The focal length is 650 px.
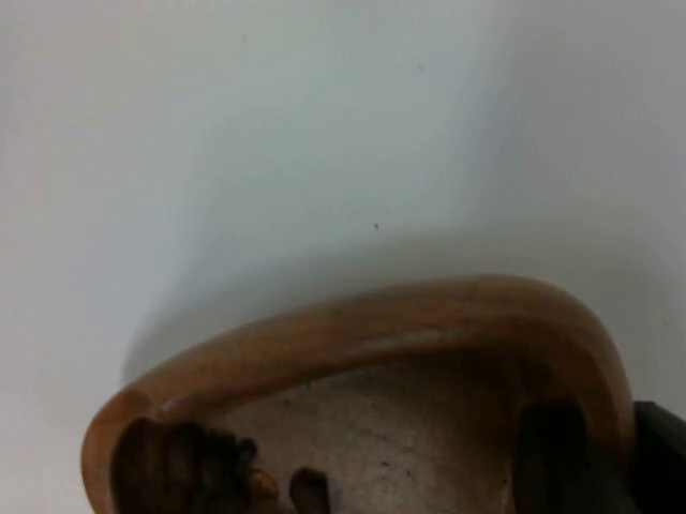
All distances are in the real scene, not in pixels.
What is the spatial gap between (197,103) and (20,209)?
0.042 metres

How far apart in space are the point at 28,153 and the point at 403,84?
7.6cm

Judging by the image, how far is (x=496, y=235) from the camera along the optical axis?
0.127 metres

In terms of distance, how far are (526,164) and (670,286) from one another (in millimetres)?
36

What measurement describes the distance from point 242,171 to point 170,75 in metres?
0.023

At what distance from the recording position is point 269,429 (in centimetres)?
12.1

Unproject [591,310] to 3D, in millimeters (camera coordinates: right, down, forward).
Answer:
(47, 7, 125)

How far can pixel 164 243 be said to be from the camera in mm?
132

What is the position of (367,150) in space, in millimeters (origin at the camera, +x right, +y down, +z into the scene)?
(5, -24, 127)

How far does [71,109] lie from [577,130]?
9.8cm

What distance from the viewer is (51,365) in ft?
0.447

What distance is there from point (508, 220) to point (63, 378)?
9.6cm

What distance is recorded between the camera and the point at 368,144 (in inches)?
5.00

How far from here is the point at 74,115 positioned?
0.131 meters

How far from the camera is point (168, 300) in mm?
133

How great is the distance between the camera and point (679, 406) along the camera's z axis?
127 mm

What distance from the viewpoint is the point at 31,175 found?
0.133m

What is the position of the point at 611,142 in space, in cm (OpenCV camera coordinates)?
(5.0, -2.5, 12.3)
